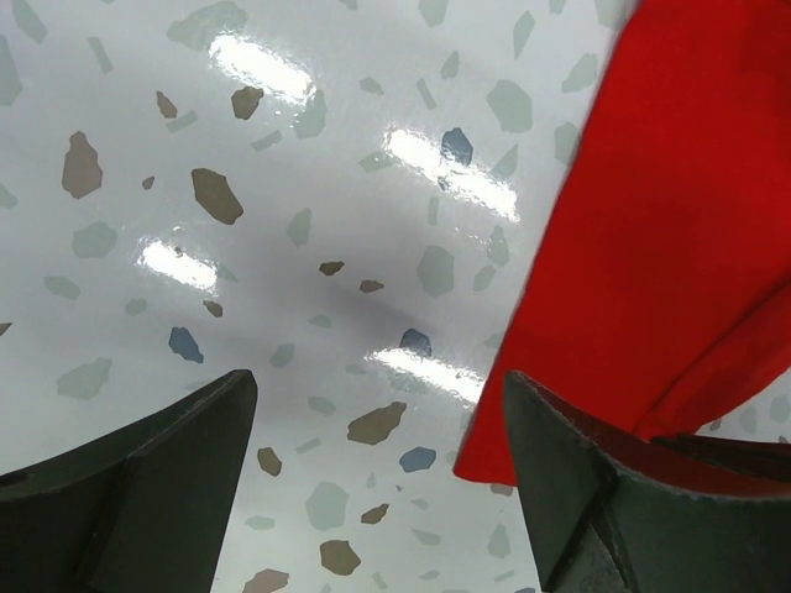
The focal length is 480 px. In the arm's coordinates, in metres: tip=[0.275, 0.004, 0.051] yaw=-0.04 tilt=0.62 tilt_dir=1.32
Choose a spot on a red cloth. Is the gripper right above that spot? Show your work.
Red cloth: at (651, 318)
Where the gripper would land: (365, 338)
Error right in the image: about 0.124 m
Error up in the image: about 0.004 m
Image right, in the arm's axes = (cos(yaw), sin(yaw)) = (cos(-0.04), sin(-0.04)) = (0.999, -0.040)
Image up, in the arm's axes = (-sin(yaw), cos(yaw)) = (0.040, 0.999)
Move = error right * image right + error up * image up = 0.124 * (0.999, -0.040) + 0.004 * (0.040, 0.999) = (0.124, -0.001) m
Target = tip + move = (0.275, 0.004) + (0.124, -0.001) = (0.399, 0.003) m
Length of the move = sqrt(0.124^2 + (-0.001)^2) = 0.124 m
Lined up (within 0.02 m)? 0.124 >= 0.02, so no
